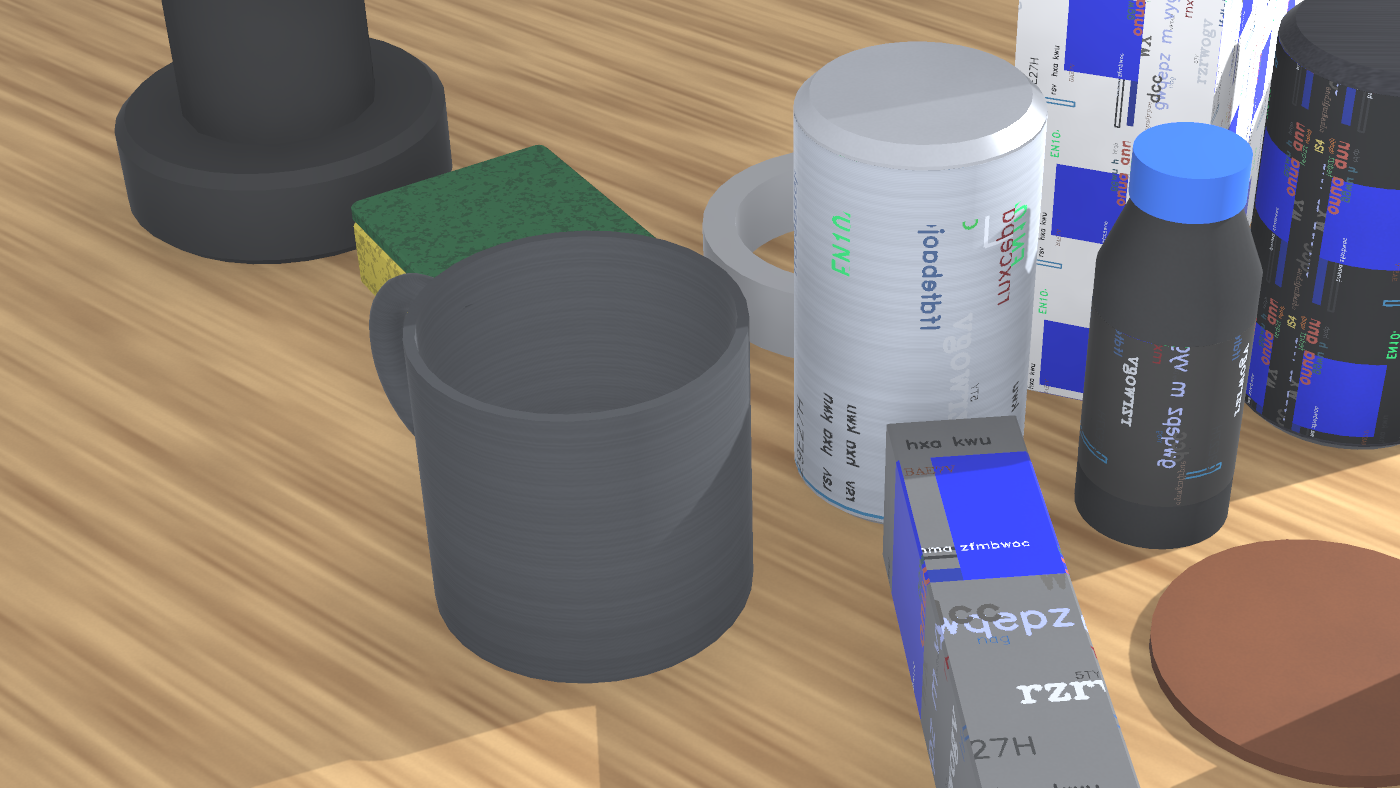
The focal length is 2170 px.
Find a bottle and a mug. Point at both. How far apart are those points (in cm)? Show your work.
Bottle: pixel (1170, 342), depth: about 56.1 cm
Mug: pixel (582, 495), depth: about 52.7 cm
Difference in the image plane: about 15.5 cm
Depth difference = 56.1 - 52.7 = 3.4 cm
Total distance = sqrt(difference in the image plane^2 + depth difference^2) = sqrt(15.5^2 + 3.4^2) = 15.9 cm
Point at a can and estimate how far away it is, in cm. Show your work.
Pixel: (910, 253)
Edge pixels: (794, 283), (1034, 283)
Apparent span = 1034 - 794 = 240 px
Physical span: about 6.4 cm
Depth = focal length * physical span / apparent span = 2170 * 6.4 / 240 = 57.9 cm
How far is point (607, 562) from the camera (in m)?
0.539
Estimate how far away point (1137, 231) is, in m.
0.557
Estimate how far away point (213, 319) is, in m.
0.709
